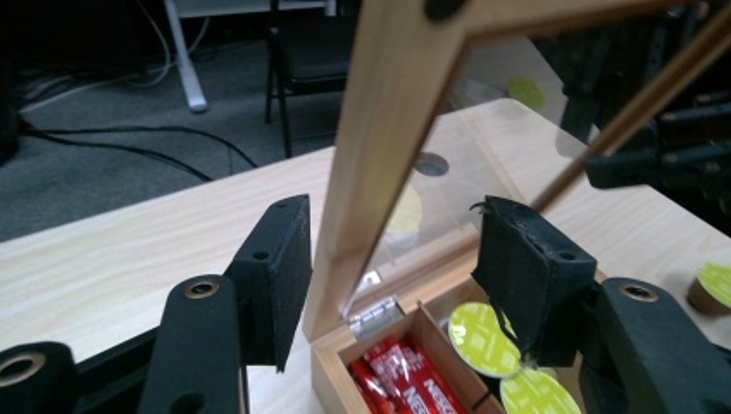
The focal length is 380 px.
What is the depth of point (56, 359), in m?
0.055
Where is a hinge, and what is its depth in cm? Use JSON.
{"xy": [381, 314], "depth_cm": 25.6}
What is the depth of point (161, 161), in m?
1.354
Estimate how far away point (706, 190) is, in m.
0.204
